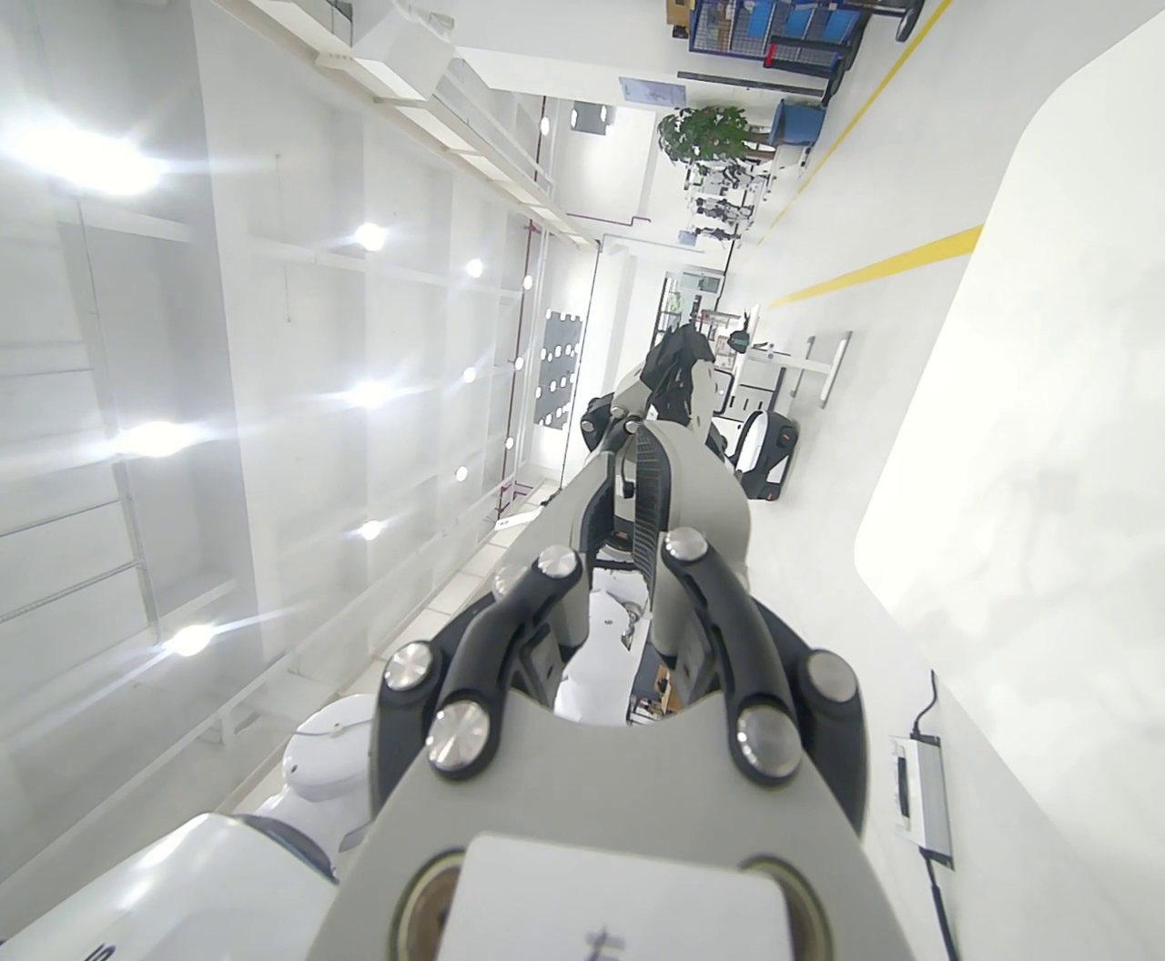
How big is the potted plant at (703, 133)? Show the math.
Actual span ≈ 107.9 cm
Edges: (658, 139), (751, 128)
Span in the image = √((751 - 658)² + (139 - 128)²) = 94 px
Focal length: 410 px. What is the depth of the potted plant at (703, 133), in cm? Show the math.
Distance from the camera = focal length × actual span / span in the image = 410 × 107.9 / 94 = 470.6 cm
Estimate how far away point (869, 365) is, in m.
2.188
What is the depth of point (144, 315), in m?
3.600
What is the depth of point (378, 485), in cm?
615.1
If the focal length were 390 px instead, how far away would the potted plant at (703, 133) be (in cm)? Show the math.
Distance from the camera = focal length × actual span / span in the image = 390 × 107.9 / 94 = 447.7 cm
